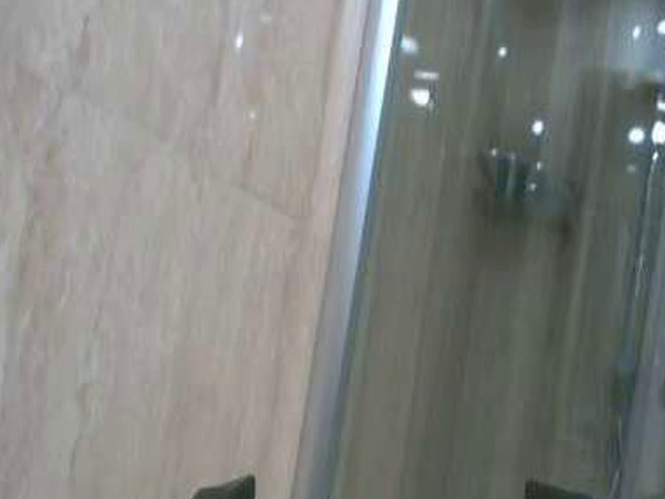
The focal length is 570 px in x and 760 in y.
I'm trying to figure out if the spot at pixel (182, 158) or the spot at pixel (454, 77) is closer to the camera. Which?
=> the spot at pixel (182, 158)
I'm trying to figure out if the spot at pixel (602, 323) or the spot at pixel (20, 380) is closer to the camera. Which?
=> the spot at pixel (20, 380)
I'm trying to figure out if the spot at pixel (244, 133) or the spot at pixel (646, 34) is closer to the camera. Which?
=> the spot at pixel (244, 133)
What distance separates the spot at pixel (345, 137) from the camera?
=> around 0.744 m
Work out how far the spot at pixel (182, 158) is from the spot at pixel (454, 77).
=> around 0.414 m
